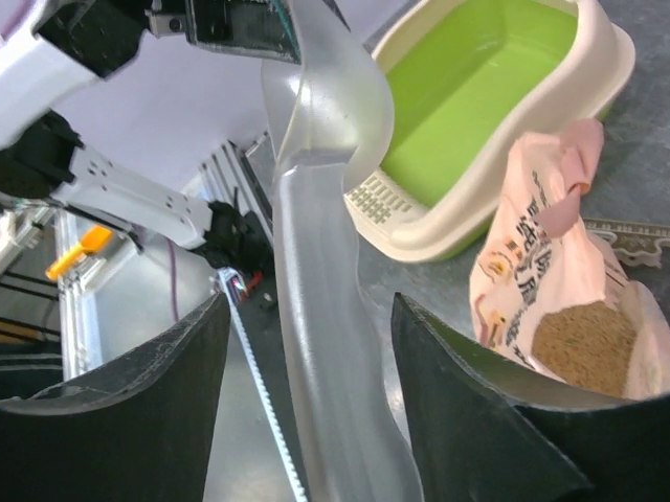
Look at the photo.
camera to the surface at (x=332, y=244) distance pls
Measure in millimetres. Answer in JSON.
=> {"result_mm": 140}
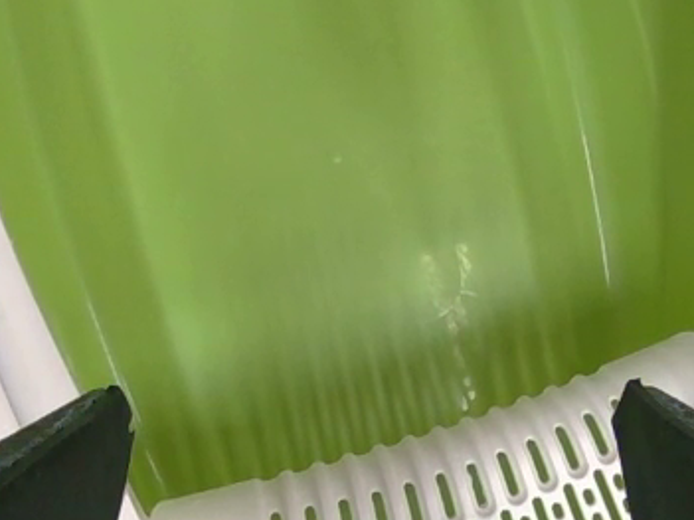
camera to the surface at (x=323, y=327) distance pls
Measure in millimetres. Answer in JSON.
=> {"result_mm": 372}
